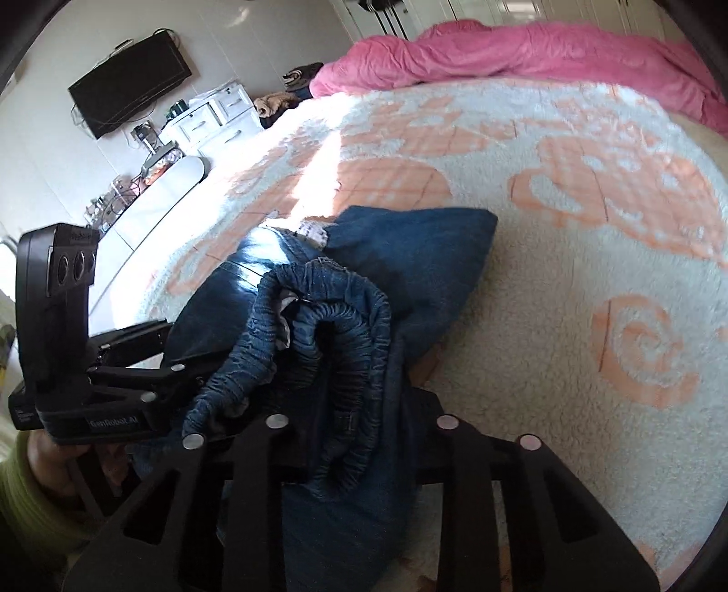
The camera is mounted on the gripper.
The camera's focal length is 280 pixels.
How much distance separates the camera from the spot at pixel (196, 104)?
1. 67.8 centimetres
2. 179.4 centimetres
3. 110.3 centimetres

3.

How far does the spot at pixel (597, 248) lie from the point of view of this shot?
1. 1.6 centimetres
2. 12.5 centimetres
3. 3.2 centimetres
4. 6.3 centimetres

2.

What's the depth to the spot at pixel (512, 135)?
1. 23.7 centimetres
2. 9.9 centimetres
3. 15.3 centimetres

1.

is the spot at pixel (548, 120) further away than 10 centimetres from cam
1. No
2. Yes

2.

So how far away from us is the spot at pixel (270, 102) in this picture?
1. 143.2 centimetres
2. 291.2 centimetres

1.

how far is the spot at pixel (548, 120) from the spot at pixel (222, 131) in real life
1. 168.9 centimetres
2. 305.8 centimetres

1.

